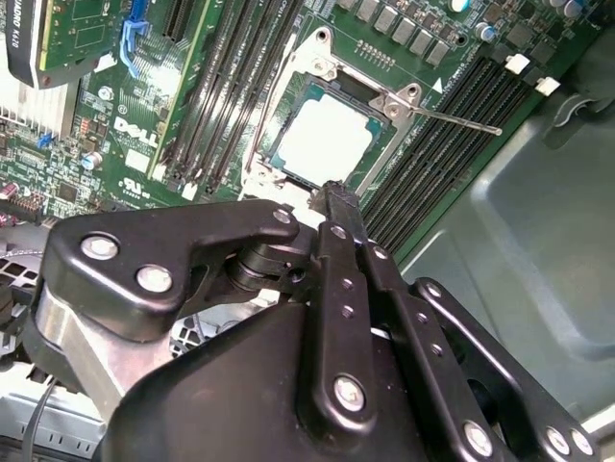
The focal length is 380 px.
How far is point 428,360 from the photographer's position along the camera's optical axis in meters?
0.082

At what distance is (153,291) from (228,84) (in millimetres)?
161

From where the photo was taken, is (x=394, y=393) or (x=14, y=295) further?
(x=14, y=295)

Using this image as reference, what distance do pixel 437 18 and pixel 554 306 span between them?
0.465 ft

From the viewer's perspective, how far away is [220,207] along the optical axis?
106 millimetres

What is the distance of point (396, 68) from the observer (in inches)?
7.77

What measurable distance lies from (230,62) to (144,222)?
14.1cm

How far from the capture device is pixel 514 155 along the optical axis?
0.701 ft

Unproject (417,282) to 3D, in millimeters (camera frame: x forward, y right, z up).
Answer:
(128, 37, -18)

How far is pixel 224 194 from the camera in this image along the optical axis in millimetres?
244

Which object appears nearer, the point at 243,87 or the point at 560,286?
the point at 560,286

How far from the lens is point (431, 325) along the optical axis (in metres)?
0.098

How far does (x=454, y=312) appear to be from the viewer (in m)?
0.118

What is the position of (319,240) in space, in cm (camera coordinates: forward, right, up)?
(11.9, 0.4, -0.4)

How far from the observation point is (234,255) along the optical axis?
110mm

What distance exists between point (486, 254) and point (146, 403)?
0.604 ft

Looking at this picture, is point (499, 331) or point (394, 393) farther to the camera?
point (499, 331)
